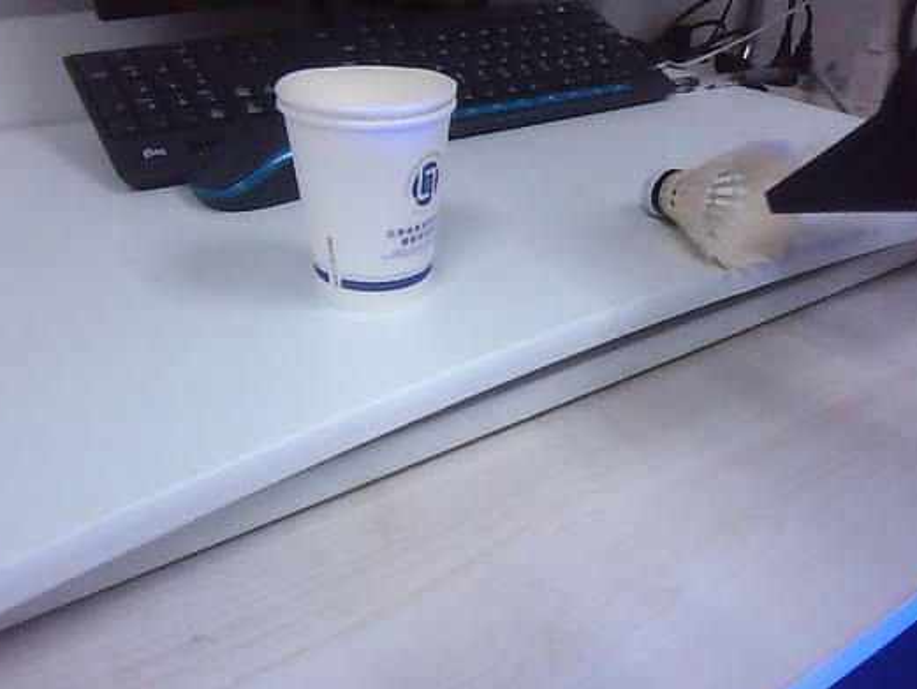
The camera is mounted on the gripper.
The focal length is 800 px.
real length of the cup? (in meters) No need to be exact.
~0.09 meters
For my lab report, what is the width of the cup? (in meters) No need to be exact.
~0.06 meters
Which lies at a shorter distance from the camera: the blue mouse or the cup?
the cup
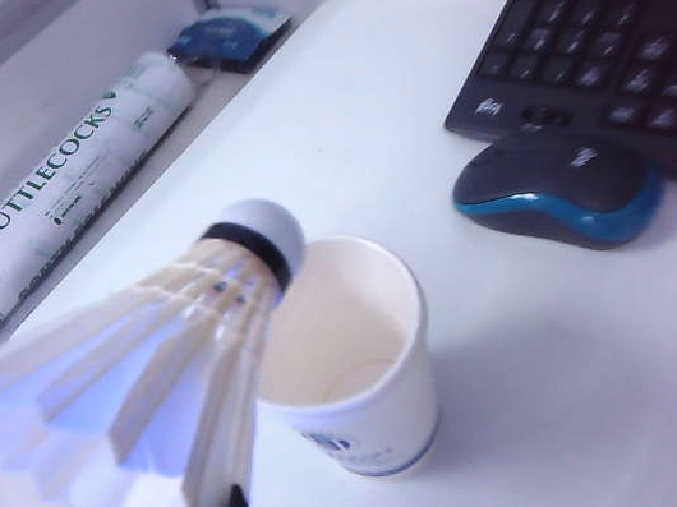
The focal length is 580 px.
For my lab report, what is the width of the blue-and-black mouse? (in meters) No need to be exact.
~0.05 meters
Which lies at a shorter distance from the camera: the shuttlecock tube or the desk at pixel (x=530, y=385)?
the desk
